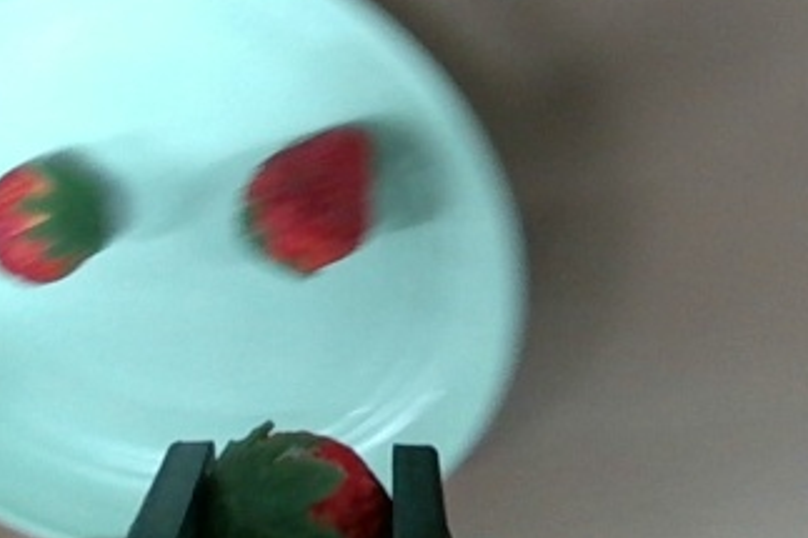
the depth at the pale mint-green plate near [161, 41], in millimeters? I'd estimate 244 millimeters.
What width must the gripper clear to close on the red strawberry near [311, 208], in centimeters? About 3.4 centimeters.
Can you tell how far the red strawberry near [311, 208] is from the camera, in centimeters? It's 23.3 centimeters away.
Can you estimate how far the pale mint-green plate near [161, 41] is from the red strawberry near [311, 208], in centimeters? 5.7 centimeters or so.
